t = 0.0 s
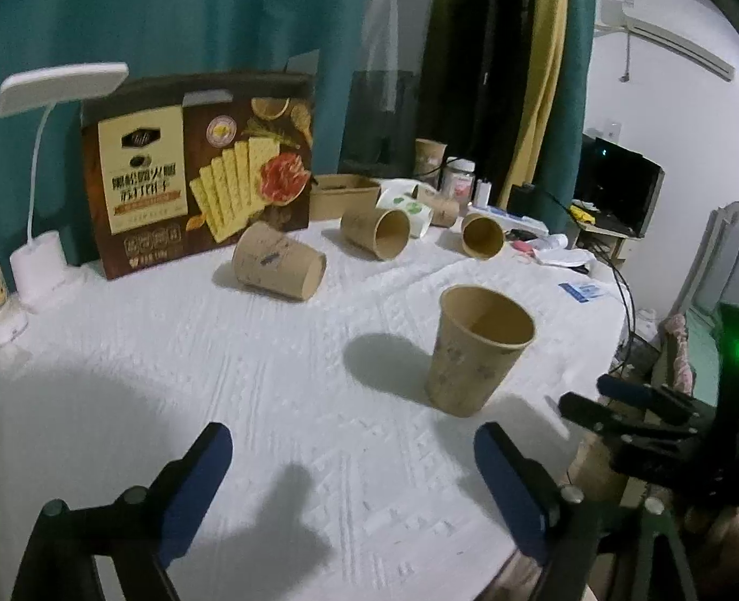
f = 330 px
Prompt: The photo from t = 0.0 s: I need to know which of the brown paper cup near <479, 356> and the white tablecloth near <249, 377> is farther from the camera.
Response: white tablecloth

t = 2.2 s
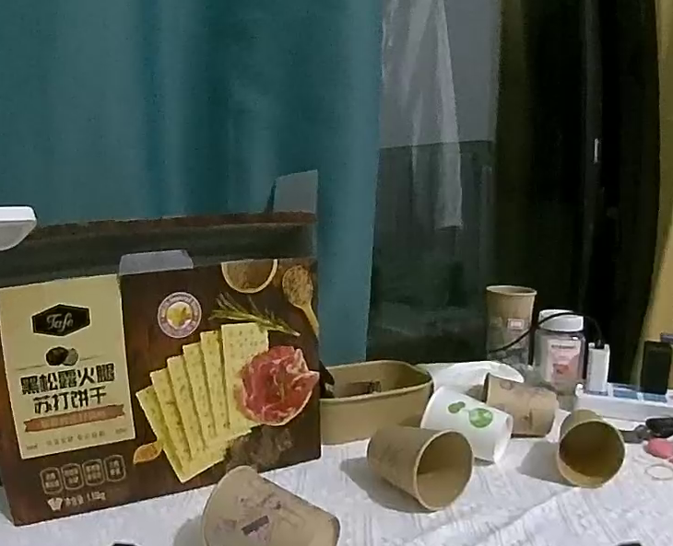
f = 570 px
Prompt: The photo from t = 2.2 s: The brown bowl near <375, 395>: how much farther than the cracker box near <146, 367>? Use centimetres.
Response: 13.9

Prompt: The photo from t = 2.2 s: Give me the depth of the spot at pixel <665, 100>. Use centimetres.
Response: 102.1

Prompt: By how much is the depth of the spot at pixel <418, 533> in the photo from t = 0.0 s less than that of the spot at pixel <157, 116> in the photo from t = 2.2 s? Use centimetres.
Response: 43.4

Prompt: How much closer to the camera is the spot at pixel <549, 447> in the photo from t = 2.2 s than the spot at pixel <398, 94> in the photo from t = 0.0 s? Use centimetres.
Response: 66.6

